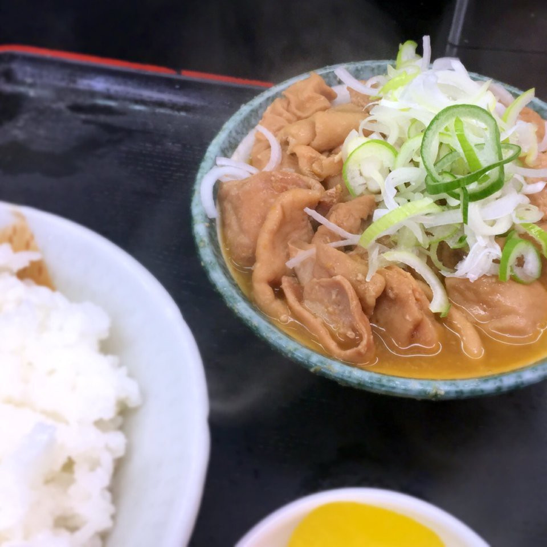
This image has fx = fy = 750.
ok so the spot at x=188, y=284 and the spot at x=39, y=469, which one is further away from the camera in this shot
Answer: the spot at x=188, y=284
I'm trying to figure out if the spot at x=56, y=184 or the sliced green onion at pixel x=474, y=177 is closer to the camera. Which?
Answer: the sliced green onion at pixel x=474, y=177
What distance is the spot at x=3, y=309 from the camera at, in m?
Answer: approximately 0.207 metres
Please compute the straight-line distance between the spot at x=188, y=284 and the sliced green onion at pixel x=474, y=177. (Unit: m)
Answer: approximately 0.101 metres
